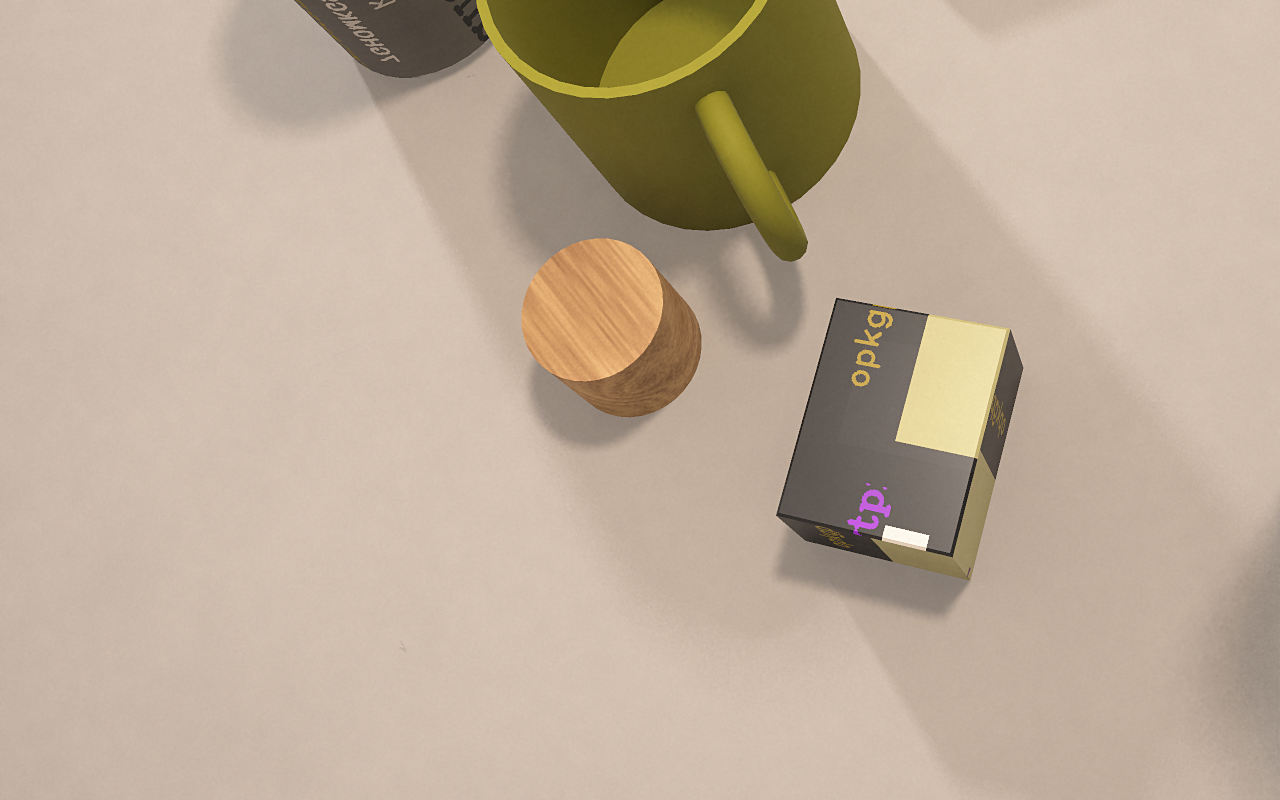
Tell me the distance between the box near (902, 436) and the cylinder near (611, 328).
A) 9 centimeters
B) 6 centimeters
A
What's the distance to the cylinder near (611, 328) from the camera position?
A) 44 centimeters
B) 78 centimeters
C) 136 centimeters
A
How far is the surface at (562, 340) from where the picture was taken?
A) 70 centimeters
B) 45 centimeters
B
Checking: how far is the mug near (672, 115) from my camera right now?
A) 72 centimeters
B) 24 centimeters
C) 124 centimeters
D) 41 centimeters
D
how far away is the box near (902, 436) from the camera in this shot
A) 71 centimeters
B) 41 centimeters
B
